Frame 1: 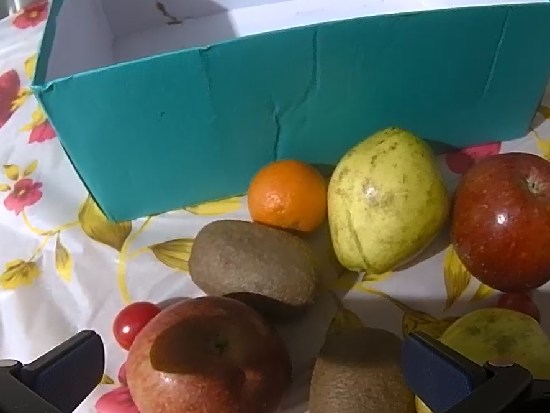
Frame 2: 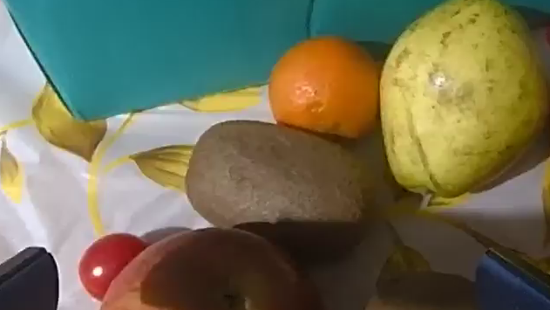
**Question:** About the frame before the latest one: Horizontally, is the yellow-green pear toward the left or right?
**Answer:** right

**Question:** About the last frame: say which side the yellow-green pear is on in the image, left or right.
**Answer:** right

